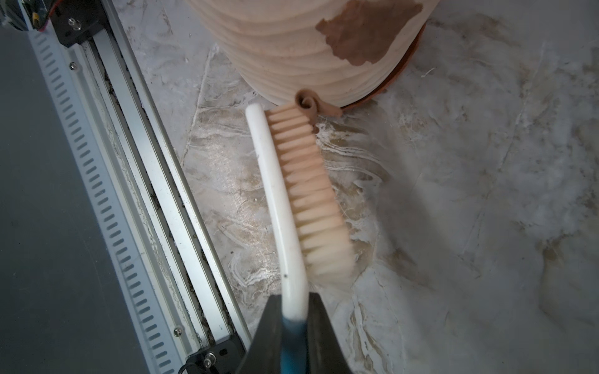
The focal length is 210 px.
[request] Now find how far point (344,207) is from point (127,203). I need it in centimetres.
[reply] 27.4 centimetres
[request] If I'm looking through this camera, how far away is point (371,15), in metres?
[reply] 0.108 metres
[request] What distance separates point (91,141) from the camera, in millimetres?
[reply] 280 millimetres
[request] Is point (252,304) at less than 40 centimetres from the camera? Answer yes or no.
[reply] Yes
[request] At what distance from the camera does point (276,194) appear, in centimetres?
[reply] 8.3 centimetres
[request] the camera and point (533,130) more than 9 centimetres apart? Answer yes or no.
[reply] Yes
